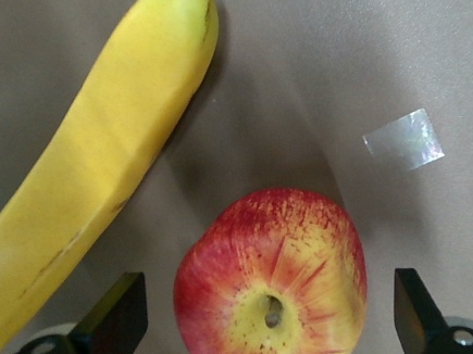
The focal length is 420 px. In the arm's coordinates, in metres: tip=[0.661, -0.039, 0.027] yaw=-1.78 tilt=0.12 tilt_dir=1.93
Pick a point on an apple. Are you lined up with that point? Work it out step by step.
Apple: at (270, 289)
Spot straight below the gripper: (272, 280)
Error right in the image ≈ 0.003 m
Error up in the image ≈ 0.010 m (measured parallel to the ground, though from here the point appears below the landing spot)
Image right, in the arm's axes = (cos(yaw), sin(yaw)) = (cos(-1.78), sin(-1.78)) = (-0.208, -0.978)
Image up, in the arm's axes = (-sin(yaw), cos(yaw)) = (0.978, -0.208)
Move = error right × image right + error up × image up = 0.003 × (-0.208, -0.978) + 0.010 × (0.978, -0.208) = (0.009, -0.005) m
Goal = tip + move = (0.661, -0.039) + (0.009, -0.005) = (0.670, -0.044) m
Length of the move = √(0.009² + (-0.005)²) = 0.010 m
Lined up (within 0.02 m)? 0.010 < 0.02, so yes
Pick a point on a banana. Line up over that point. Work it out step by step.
Banana: at (145, 77)
Spot straight below the gripper: (272, 280)
Error right in the image ≈ -0.045 m
Error up in the image ≈ 0.079 m
Image right, in the arm's axes = (cos(yaw), sin(yaw)) = (cos(-1.78), sin(-1.78)) = (-0.208, -0.978)
Image up, in the arm's axes = (-sin(yaw), cos(yaw)) = (0.978, -0.208)
Move = error right × image right + error up × image up = -0.045 × (-0.208, -0.978) + 0.079 × (0.978, -0.208) = (0.087, 0.028) m
Goal = tip + move = (0.661, -0.039) + (0.087, 0.028) = (0.748, -0.011) m
Length of the move = √(0.087² + 0.028²) = 0.091 m
Lined up before the move (within 0.02 m)? 0.091 ≥ 0.02, so no
